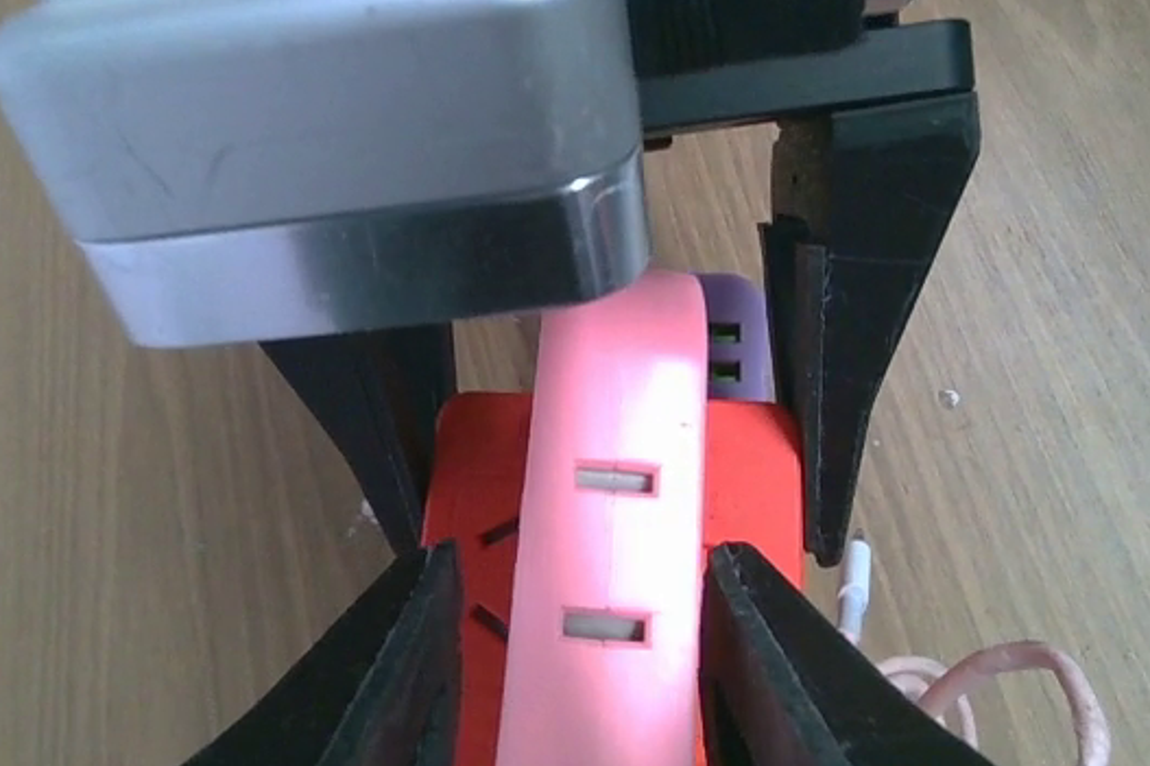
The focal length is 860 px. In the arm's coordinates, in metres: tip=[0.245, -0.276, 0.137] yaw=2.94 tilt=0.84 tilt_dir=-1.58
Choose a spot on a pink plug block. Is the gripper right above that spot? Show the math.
Pink plug block: at (601, 703)
Where the gripper would land: (585, 600)
Gap right in the image ≈ 0.001 m
Gap up in the image ≈ -0.011 m
Image right, in the arm's axes = (cos(yaw), sin(yaw)) = (cos(2.94), sin(2.94)) = (-0.980, 0.200)
Image up, in the arm's axes = (-sin(yaw), cos(yaw)) = (-0.200, -0.980)
Move = gap right * image right + gap up * image up = 0.001 * (-0.980, 0.200) + (-0.011) * (-0.200, -0.980) = (0.001, 0.011) m
Goal = tip + move = (0.245, -0.276) + (0.001, 0.011) = (0.246, -0.265) m
Length of the move = sqrt(0.001^2 + 0.011^2) = 0.011 m
Lined up (within 0.02 m)? 0.011 < 0.02, so yes
